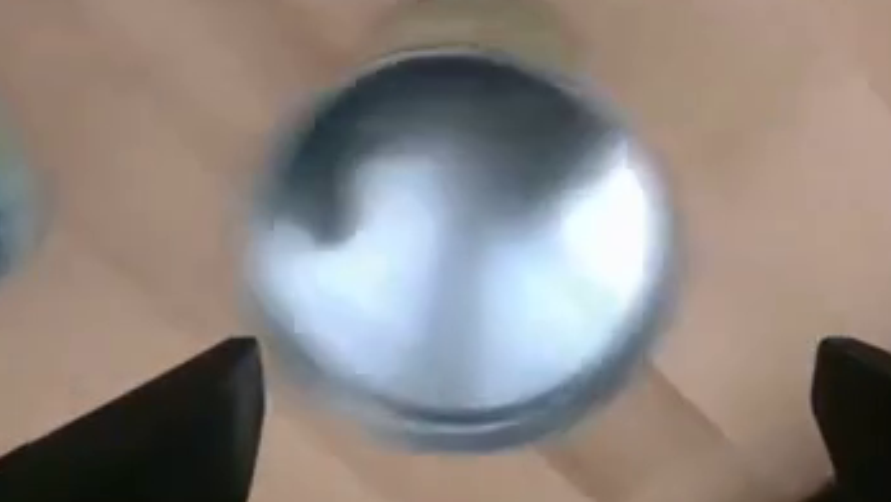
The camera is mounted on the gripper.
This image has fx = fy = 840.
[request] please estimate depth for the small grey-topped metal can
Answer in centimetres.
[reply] About 13.1 centimeters.
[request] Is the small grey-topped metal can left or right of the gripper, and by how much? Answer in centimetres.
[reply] Left by 1.2 centimeters.
